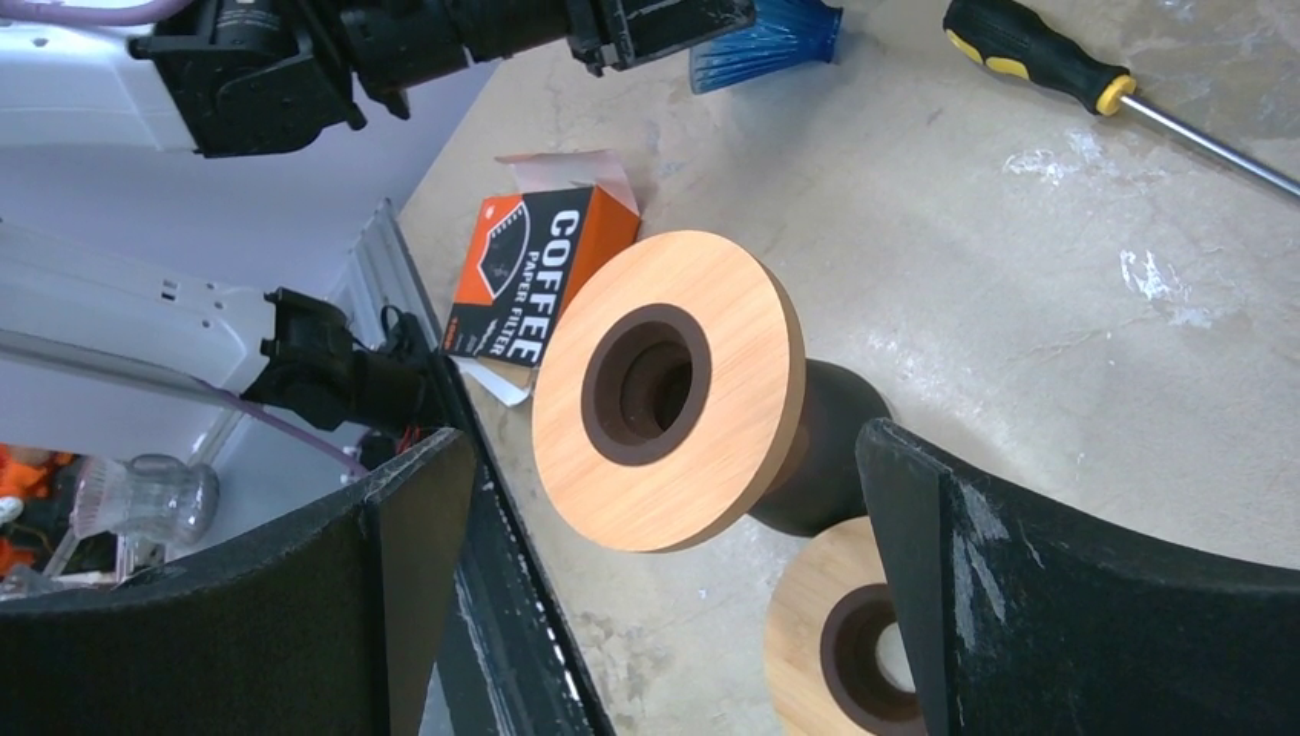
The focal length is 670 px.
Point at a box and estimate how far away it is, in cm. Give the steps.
Pixel: (552, 230)
Endpoints: (456, 360), (599, 152)
Size in the image = √((599 - 456)² + (360 - 152)²) = 252 px
True size ≈ 18.2 cm
Distance from the camera = focal length · true size / size in the image = 670 · 18.2 / 252 = 48.4 cm
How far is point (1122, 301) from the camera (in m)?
0.282
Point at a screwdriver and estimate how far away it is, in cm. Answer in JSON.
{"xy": [1000, 31], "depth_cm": 32.2}
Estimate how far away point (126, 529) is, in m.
0.778
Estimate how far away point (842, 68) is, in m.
0.410
